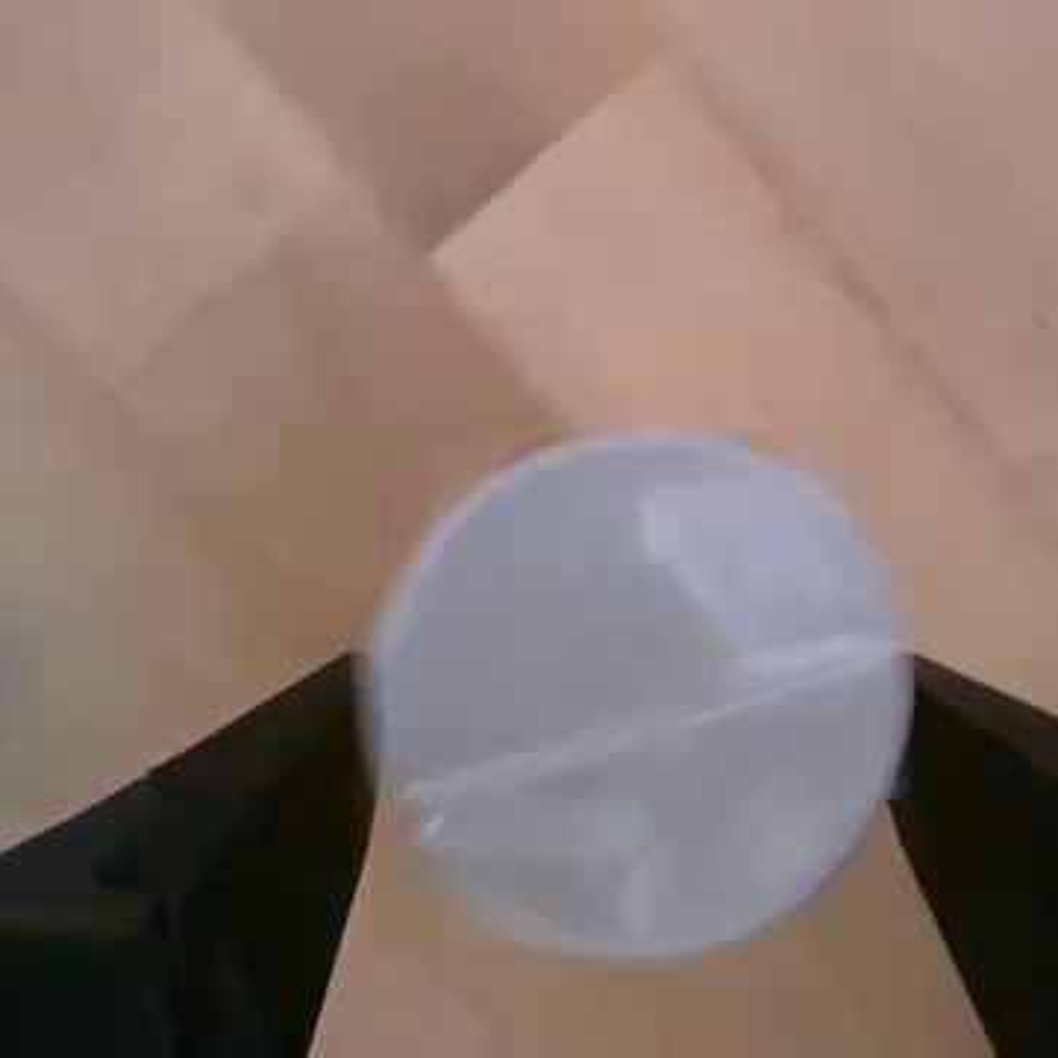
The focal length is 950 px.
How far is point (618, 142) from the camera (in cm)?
14.6
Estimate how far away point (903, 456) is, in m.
0.15
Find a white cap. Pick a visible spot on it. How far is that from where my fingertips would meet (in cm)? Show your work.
Where the fingertips would meet: pixel (649, 689), depth: about 10.9 cm
White cap: pixel (642, 686), depth: about 8.8 cm
Ahead = object depth - fingertip depth = 8.8 - 10.9 = -2.1 cm
Right of the fingertips: about -0.3 cm
Down from the fingertips: about -0.4 cm
Distance = sqrt(ahead^2 + right^2 + down^2) = sqrt((-2.1)^2 + (-0.3)^2 + (-0.4)^2) = 2.2 cm
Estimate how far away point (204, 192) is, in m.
0.14
